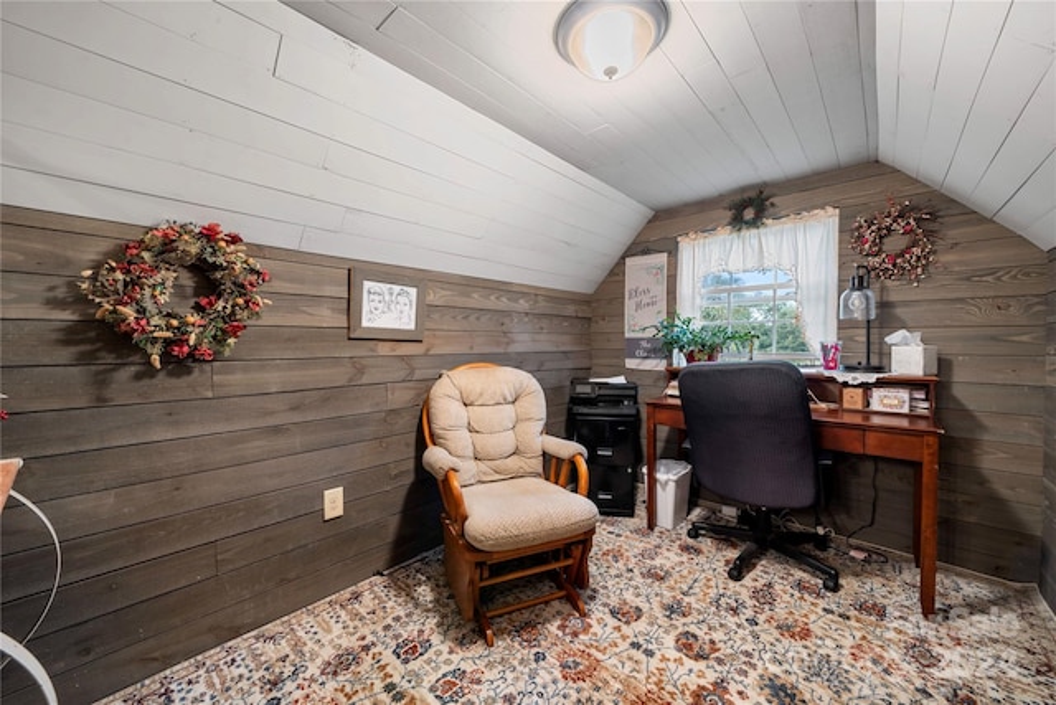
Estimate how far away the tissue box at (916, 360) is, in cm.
199.2
